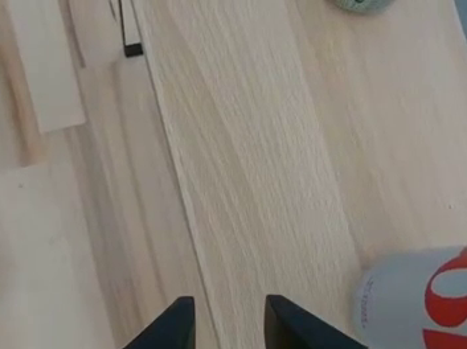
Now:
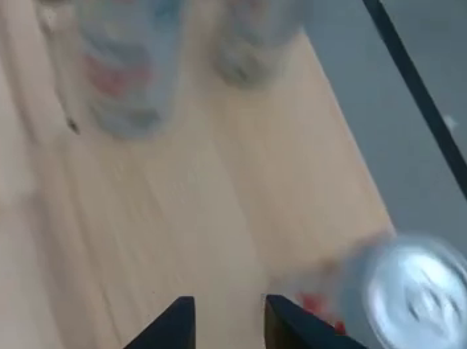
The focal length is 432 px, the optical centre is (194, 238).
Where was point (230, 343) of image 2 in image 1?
hidden
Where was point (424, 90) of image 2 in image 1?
out of view
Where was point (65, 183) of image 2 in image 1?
[113, 116]
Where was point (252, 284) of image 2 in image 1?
[338, 260]
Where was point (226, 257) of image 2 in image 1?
[311, 224]
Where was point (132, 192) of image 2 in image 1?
[205, 136]
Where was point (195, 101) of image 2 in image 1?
[288, 25]
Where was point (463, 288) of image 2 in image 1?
out of view
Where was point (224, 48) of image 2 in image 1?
out of view
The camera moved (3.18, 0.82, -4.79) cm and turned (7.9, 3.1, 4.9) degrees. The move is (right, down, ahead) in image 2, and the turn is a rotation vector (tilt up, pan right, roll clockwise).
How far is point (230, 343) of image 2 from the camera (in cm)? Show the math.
Match in image 1: hidden, so can't triangulate
Estimated depth ≈ 28.2 cm
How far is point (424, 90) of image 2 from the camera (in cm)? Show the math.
Match in image 1: out of view, so can't triangulate
Estimated depth ≈ 157.5 cm
